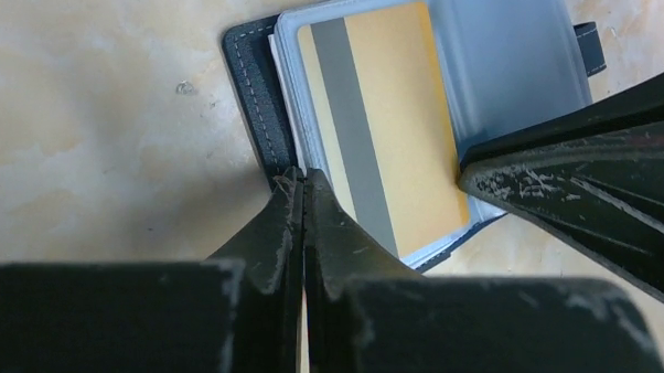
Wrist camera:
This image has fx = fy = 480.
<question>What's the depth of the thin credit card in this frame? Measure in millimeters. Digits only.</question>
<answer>166</answer>
